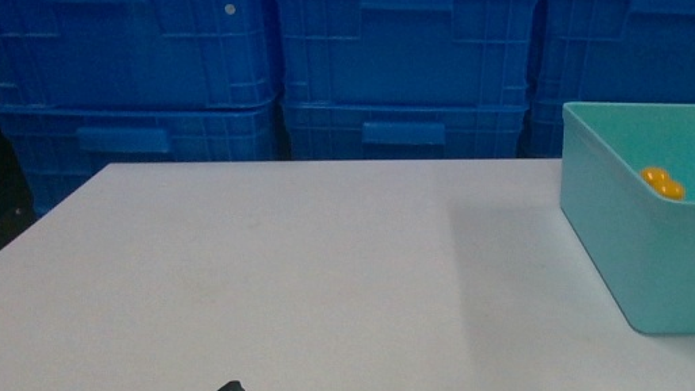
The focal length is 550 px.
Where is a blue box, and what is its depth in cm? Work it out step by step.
Position in the image: (423, 29)
Endpoints: (281, 28), (530, 31)
Apparent span = sqrt((530 - 281)**2 + (31 - 28)**2) = 249 px
Physical span ~ 28.7 cm
Distance from the camera = focal length * physical span / apparent span = 550 * 28.7 / 249 = 63.4 cm
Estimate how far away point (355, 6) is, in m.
0.61
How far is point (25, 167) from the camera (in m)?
0.66
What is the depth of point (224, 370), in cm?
33.5
